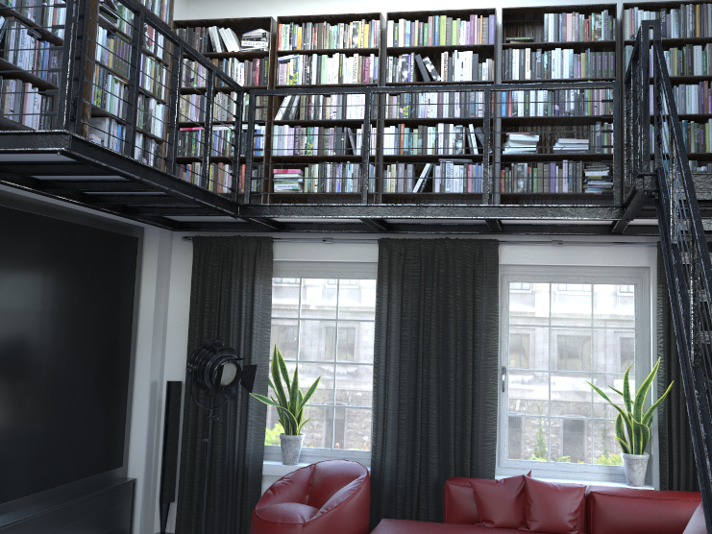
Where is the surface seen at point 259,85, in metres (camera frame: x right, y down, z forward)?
(-0.77, -1.45, 6.77)

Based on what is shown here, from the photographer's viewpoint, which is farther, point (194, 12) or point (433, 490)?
point (194, 12)

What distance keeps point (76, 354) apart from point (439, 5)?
3.85m

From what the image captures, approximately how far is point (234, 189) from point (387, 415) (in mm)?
2051

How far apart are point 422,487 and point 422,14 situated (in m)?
3.63

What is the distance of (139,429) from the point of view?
22.3ft

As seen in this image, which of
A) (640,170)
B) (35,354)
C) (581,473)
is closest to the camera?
(640,170)

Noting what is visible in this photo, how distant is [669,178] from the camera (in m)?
3.93

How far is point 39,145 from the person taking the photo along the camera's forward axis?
3911 millimetres

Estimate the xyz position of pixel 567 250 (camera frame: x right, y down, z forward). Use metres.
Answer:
(1.61, -0.13, 6.42)

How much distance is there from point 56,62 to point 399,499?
12.7ft

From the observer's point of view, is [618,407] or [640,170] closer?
[640,170]

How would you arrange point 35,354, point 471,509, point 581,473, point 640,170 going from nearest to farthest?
point 640,170 < point 35,354 < point 471,509 < point 581,473

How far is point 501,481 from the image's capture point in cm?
591

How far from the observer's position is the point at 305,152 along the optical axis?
6.67m

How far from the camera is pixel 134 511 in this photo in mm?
6715

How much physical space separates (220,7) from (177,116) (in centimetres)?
258

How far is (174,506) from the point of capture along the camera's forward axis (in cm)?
696

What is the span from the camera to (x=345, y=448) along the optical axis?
6.83 meters

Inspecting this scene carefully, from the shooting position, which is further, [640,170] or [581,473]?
[581,473]

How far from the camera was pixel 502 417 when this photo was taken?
6.55 meters

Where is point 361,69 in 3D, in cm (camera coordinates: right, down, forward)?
(5, -156, 664)

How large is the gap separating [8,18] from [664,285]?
182 inches
